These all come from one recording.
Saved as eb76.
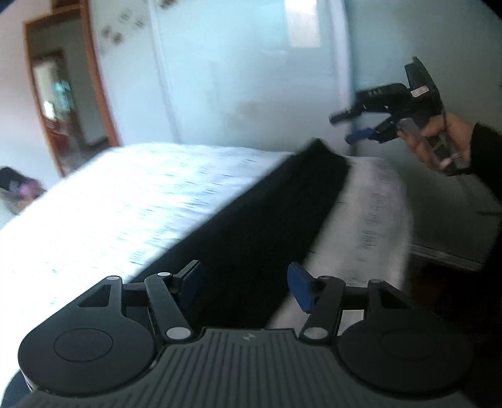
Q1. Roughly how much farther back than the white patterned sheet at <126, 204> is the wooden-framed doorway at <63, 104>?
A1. 2.193 m

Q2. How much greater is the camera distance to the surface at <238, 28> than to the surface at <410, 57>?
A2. 0.192 m

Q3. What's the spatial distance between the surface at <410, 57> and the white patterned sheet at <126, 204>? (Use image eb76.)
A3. 0.712 m

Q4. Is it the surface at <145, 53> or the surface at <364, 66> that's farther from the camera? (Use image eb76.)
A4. The surface at <145, 53>

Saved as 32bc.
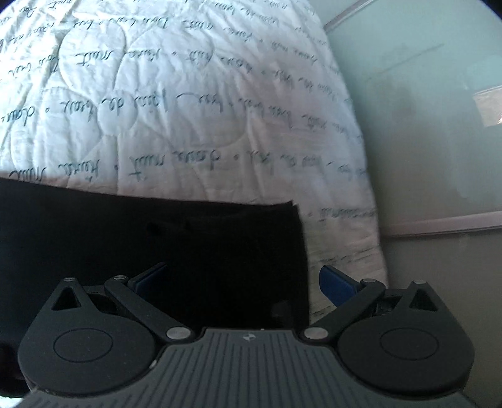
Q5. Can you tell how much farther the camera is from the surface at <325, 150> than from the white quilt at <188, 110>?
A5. 0.091 m

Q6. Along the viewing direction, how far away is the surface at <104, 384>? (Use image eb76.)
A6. 0.037 m

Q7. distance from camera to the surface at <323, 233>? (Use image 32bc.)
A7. 0.292 m

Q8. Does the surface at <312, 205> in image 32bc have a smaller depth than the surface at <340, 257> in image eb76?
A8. No

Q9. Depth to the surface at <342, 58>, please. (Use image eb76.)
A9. 0.456 m

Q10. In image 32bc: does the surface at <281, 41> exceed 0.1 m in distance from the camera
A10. Yes

